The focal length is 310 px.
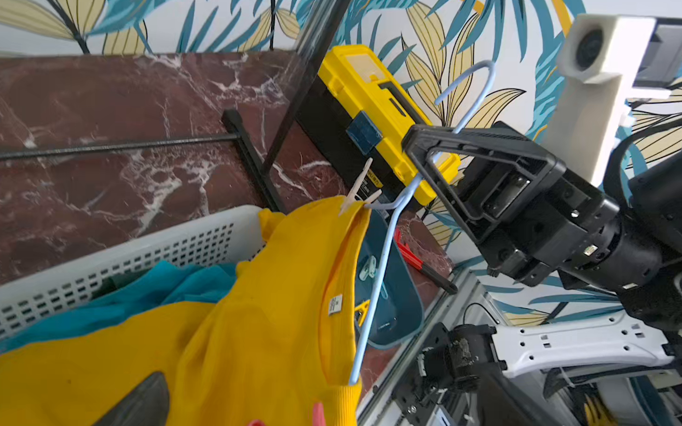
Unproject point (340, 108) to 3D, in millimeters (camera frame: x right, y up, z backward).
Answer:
(-3, 199, -632)

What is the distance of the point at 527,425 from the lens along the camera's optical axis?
76 mm

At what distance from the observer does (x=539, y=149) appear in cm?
19.5

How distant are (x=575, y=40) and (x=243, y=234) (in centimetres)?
39.0

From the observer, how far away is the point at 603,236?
0.722 feet

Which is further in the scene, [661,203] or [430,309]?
[430,309]

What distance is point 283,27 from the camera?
0.811 meters

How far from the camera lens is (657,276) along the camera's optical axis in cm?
24.6

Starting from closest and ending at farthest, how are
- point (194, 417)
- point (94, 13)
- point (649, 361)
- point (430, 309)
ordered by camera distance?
point (194, 417) → point (649, 361) → point (94, 13) → point (430, 309)

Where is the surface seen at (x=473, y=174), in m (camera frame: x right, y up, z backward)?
(0.090, 0.025, -0.221)

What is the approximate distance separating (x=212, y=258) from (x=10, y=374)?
0.728 feet

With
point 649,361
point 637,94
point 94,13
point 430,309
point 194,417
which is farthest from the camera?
point 430,309

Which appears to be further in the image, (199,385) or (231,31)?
(231,31)

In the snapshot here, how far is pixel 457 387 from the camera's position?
0.521 m

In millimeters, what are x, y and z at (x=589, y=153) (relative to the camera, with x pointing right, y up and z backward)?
(146, 33, -193)

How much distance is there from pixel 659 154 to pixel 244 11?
83.2cm

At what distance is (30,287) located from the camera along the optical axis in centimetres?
25.4

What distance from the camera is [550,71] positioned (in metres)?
0.595

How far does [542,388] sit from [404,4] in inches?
34.60

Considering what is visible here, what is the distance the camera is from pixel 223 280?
1.184ft

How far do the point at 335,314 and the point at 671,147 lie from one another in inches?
25.80

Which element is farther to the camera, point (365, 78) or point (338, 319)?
point (365, 78)

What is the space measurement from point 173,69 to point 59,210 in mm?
344
